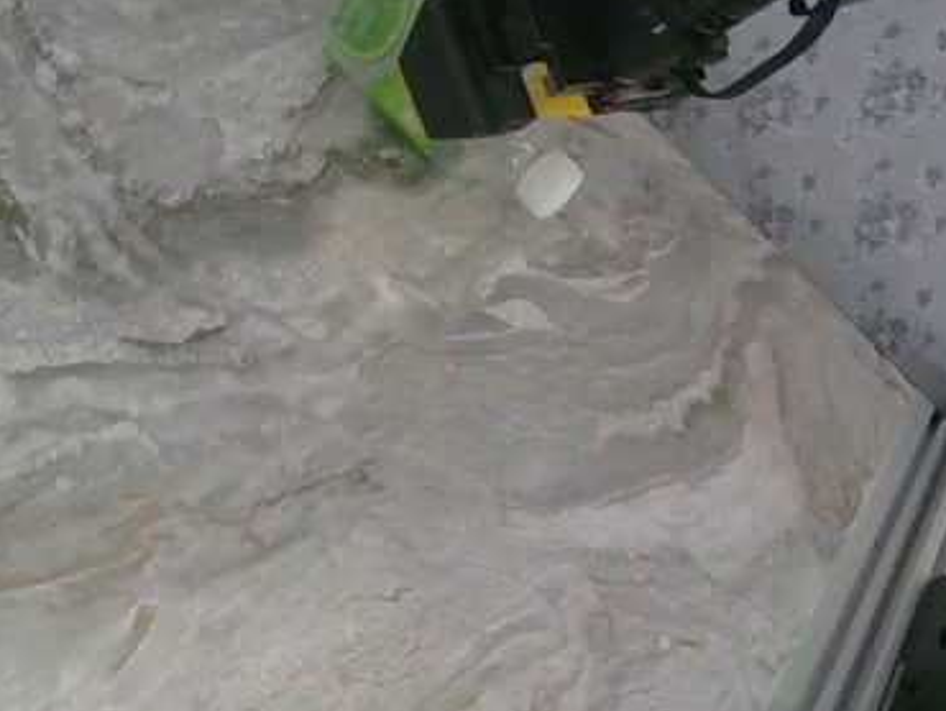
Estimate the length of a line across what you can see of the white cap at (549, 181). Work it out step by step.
Actual size ≈ 3.5 cm
Endpoints: (524, 207), (571, 160)
Apparent size = √((571 - 524)² + (207 - 160)²) = 66 px
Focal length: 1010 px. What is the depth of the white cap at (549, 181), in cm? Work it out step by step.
Depth = focal length · actual size / apparent size = 1010 · 3.5 / 66 = 53.6 cm
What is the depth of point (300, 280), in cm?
41.9
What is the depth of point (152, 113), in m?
0.423
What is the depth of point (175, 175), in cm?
41.3
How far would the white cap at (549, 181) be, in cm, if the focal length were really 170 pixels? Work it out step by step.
Depth = focal length · actual size / apparent size = 170 · 3.5 / 66 = 9.0 cm
